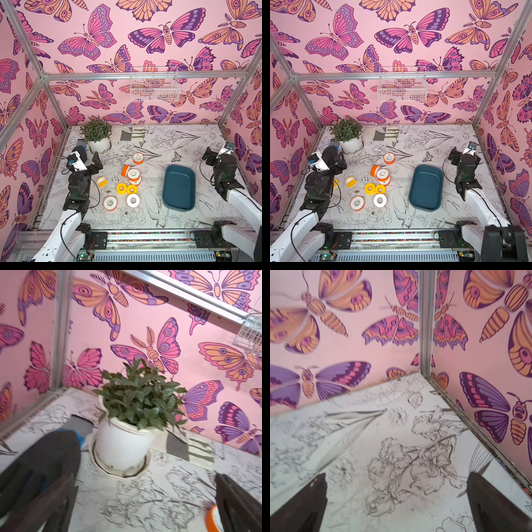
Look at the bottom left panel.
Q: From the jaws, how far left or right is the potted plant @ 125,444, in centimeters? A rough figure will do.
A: 4 centimeters left
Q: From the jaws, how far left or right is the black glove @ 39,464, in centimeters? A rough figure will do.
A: 20 centimeters left
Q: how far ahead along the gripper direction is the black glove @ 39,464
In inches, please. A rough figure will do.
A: approximately 5 inches
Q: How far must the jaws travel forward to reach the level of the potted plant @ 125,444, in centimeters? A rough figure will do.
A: approximately 16 centimeters
